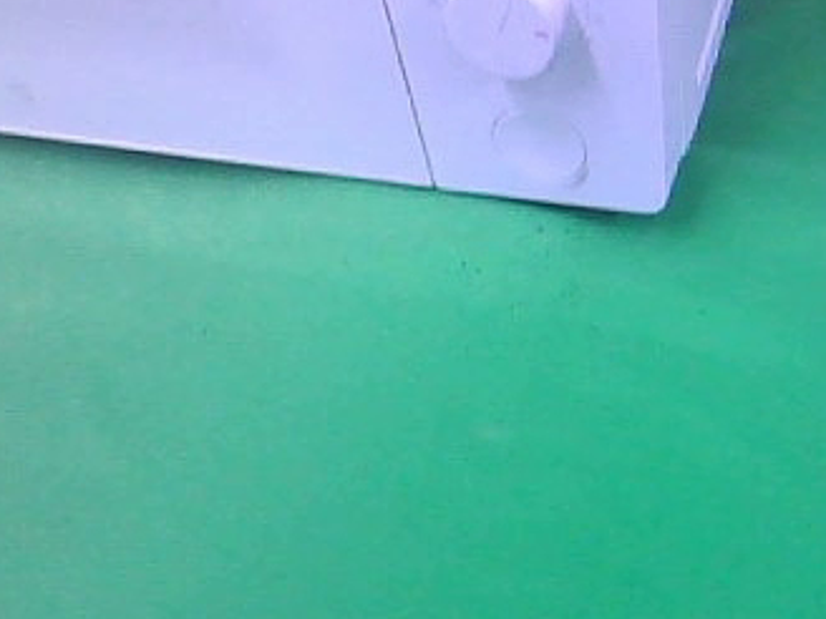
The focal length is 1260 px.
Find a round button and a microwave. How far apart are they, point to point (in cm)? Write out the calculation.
Round button: at (537, 144), depth ≈ 44.8 cm
Microwave: at (527, 59), depth ≈ 39.5 cm
Gap across the image ≈ 1.3 cm
Depth gap = 44.8 − 39.5 = 5.3 cm
Total distance = √(gap across the image² + depth gap²) = √(1.3² + 5.3²) = 5.5 cm
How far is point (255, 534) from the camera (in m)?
0.432
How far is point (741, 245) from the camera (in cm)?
48.5
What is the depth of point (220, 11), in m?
0.437
